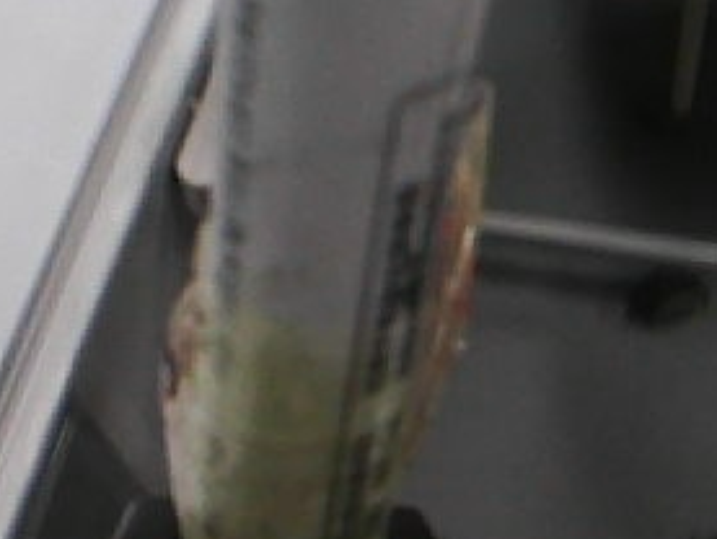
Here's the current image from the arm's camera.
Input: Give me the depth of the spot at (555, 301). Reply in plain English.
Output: I'd estimate 1.28m.
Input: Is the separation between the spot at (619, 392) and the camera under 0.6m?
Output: No
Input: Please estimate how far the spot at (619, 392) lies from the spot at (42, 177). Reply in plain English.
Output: approx 0.98m
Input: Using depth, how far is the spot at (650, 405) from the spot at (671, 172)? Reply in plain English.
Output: 0.26m
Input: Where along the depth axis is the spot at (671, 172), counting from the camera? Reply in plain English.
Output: I'd say 1.35m.
